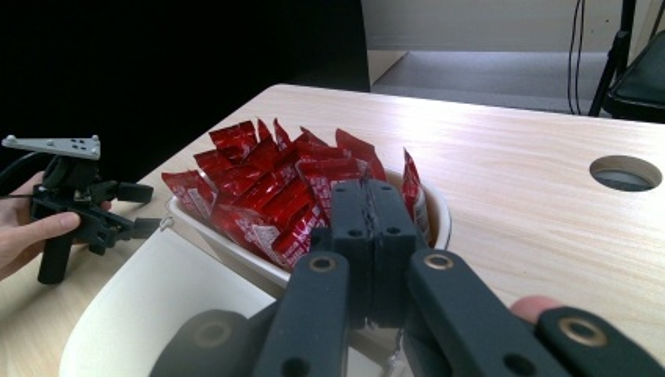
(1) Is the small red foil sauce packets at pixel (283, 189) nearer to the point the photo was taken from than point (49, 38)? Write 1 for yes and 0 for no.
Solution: 1
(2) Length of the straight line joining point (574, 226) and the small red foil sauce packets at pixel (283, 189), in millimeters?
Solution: 252 millimeters
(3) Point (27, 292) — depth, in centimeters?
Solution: 39.8 centimeters
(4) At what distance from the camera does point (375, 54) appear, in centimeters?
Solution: 205.6 centimeters
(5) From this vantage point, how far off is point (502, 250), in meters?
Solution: 0.279 meters
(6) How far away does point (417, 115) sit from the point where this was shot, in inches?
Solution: 18.2 inches
